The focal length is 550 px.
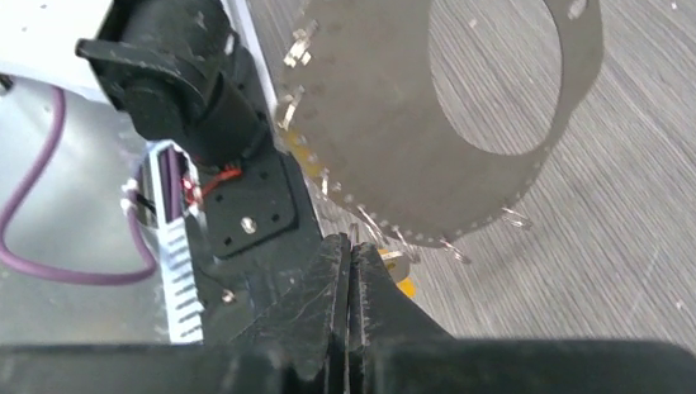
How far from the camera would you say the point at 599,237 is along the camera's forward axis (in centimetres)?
31.6

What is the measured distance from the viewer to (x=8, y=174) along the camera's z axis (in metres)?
0.551

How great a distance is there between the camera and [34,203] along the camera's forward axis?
0.517 m

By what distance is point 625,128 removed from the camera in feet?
1.113

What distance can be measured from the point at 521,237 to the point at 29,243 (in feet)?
1.383

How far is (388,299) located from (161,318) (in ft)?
1.119

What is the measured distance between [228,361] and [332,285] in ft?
0.243

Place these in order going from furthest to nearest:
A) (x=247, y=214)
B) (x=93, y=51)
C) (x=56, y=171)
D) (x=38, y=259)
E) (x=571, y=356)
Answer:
(x=56, y=171), (x=38, y=259), (x=247, y=214), (x=93, y=51), (x=571, y=356)

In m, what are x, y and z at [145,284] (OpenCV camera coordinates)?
(-0.155, 0.067, 0.422)

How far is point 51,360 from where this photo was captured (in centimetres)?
3.5

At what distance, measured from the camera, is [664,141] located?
32.7 cm

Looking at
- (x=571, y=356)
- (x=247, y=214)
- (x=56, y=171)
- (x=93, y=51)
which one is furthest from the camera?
(x=56, y=171)

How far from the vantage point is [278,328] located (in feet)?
0.286

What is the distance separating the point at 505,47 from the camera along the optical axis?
40.1 cm

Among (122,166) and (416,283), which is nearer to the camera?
(416,283)

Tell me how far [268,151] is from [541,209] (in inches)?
8.21

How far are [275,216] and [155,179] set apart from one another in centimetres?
13.7

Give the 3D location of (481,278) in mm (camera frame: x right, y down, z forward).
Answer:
(81, 49, 331)

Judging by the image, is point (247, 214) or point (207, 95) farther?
point (247, 214)

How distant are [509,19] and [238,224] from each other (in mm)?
256

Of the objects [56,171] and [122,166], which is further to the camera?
[56,171]

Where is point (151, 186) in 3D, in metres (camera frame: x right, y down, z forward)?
(-0.167, -0.009, 0.470)

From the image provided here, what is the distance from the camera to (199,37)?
1.126ft
